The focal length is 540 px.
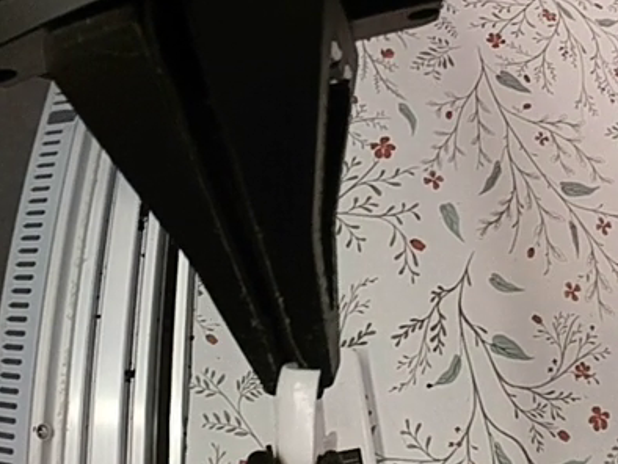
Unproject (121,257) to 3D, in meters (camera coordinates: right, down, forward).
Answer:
(-0.137, 0.020, 0.376)

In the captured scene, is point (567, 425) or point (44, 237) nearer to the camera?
point (567, 425)

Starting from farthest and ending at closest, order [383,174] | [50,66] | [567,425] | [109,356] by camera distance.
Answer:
[383,174] > [109,356] > [567,425] > [50,66]

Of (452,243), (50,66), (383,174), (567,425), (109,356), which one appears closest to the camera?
(50,66)

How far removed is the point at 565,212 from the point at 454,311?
0.395 feet

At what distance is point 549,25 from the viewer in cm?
45.5

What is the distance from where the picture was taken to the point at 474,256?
14.43 inches

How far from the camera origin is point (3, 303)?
36.2 cm

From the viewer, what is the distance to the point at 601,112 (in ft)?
1.35

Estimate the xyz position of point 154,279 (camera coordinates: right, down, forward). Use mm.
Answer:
(-109, 35, 369)

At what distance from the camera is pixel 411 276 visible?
0.36 m

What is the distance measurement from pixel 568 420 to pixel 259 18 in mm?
343

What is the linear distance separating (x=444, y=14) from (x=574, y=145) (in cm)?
17.2

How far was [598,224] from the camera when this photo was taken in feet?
1.22

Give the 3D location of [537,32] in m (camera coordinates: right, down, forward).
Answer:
(0.218, -0.186, 0.451)

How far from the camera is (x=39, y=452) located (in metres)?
0.32

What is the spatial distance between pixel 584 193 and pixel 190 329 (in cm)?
31.2

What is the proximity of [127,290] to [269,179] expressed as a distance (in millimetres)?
313

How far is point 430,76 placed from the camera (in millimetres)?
432

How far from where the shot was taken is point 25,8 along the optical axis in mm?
75

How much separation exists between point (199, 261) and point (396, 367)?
27.3 cm

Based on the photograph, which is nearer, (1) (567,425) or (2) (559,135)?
(1) (567,425)
